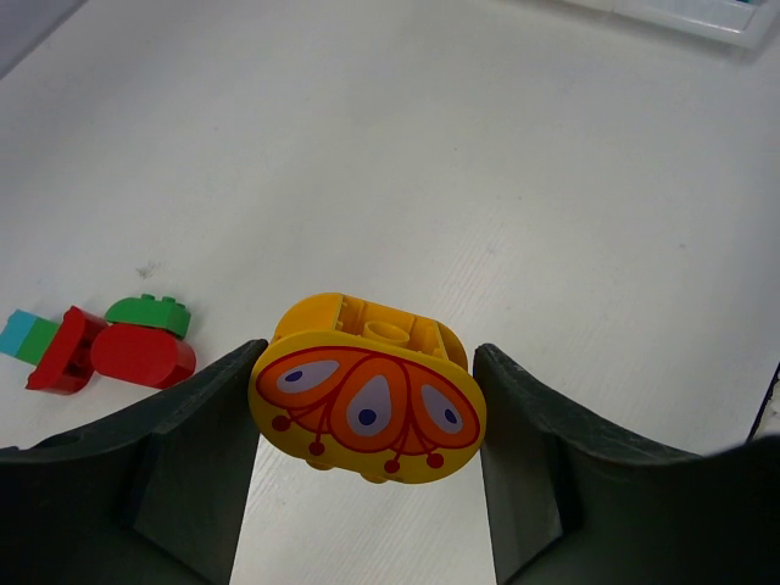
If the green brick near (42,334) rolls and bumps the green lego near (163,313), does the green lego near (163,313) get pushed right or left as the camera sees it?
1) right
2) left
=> 1) right
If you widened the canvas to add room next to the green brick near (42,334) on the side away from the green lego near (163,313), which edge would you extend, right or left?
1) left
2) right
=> 1) left
